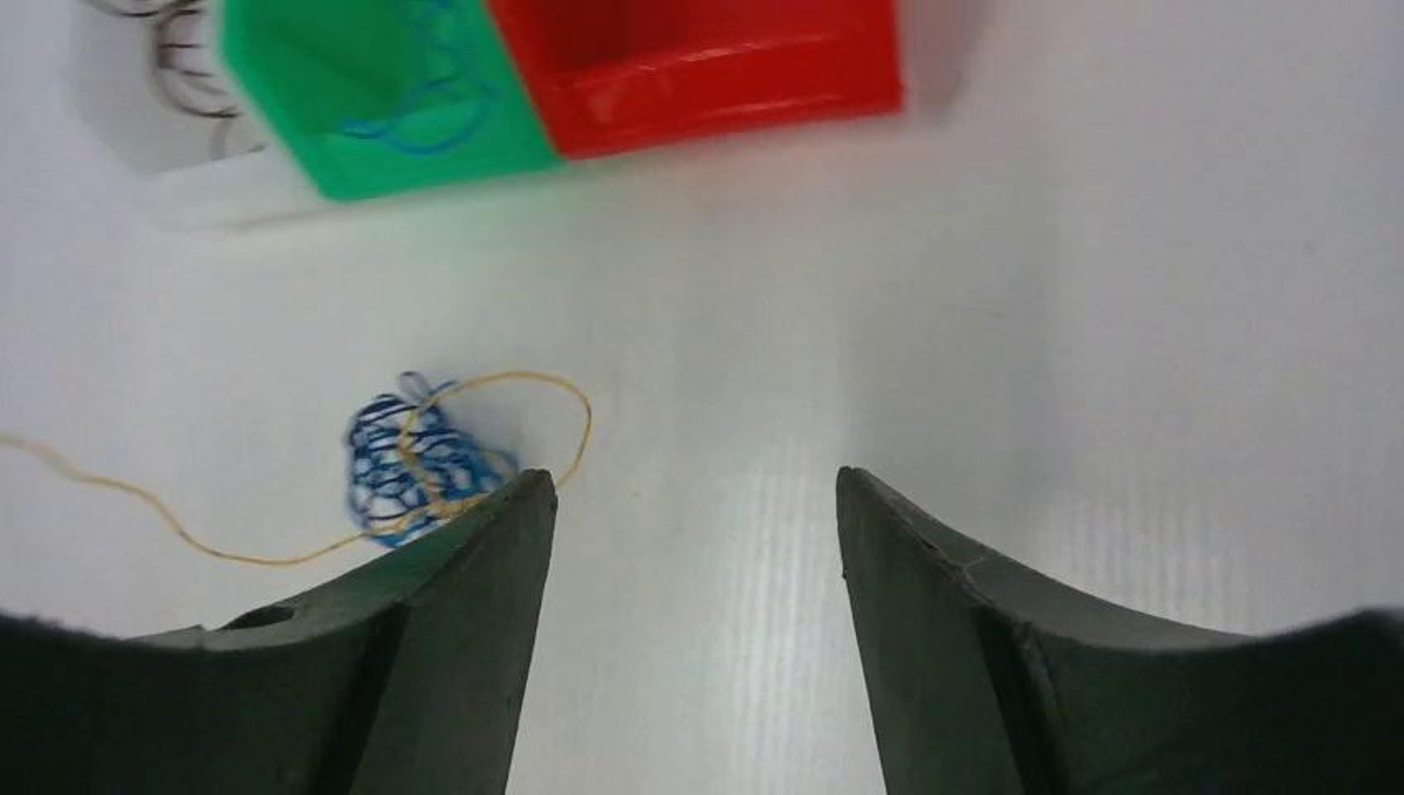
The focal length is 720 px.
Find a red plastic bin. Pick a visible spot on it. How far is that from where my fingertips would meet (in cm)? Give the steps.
Where the fingertips would meet: at (690, 480), depth ≈ 15.0 cm
Red plastic bin: at (651, 73), depth ≈ 22.3 cm
Ahead = object depth - fingertip depth = 22.3 - 15.0 = 7.3 cm
Right of the fingertips ≈ -1.3 cm
Down from the fingertips ≈ -11.9 cm
Total distance = sqrt(ahead^2 + right^2 + down^2) = sqrt(7.3^2 + (-1.3)^2 + (-11.9)^2) = 14.0 cm
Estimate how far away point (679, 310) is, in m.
0.264
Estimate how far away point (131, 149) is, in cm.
33.3
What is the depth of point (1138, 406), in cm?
20.0
